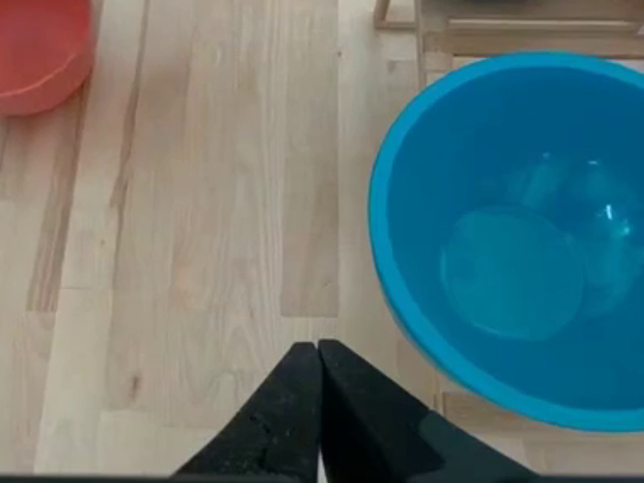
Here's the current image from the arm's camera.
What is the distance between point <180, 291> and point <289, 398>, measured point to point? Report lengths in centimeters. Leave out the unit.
38.9
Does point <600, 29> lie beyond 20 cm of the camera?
yes
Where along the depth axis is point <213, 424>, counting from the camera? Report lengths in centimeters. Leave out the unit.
41.4
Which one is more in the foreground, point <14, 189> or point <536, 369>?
point <536, 369>
